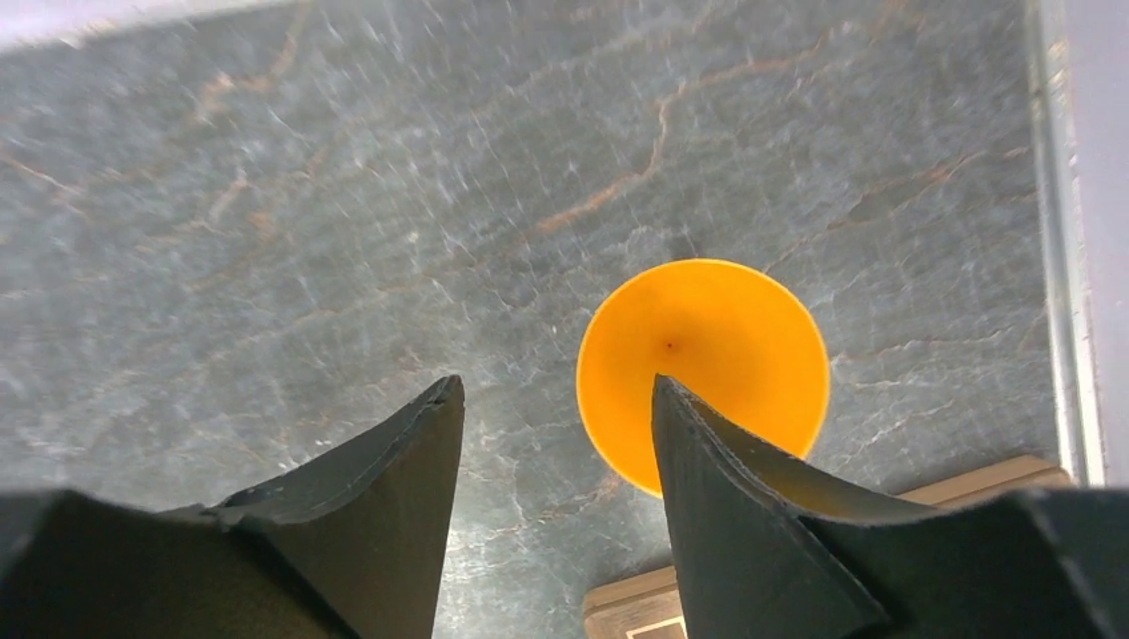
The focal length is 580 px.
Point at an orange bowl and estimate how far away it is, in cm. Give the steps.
Location: (703, 325)
Endpoints: (578, 402), (821, 336)
Apparent size = √((821 - 578)² + (402 - 336)²) = 252 px
True size ≈ 8.3 cm
Depth = focal length · true size / apparent size = 580 · 8.3 / 252 = 19.1 cm
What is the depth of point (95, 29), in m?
0.377
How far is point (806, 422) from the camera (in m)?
0.191
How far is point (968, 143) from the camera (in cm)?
33.1
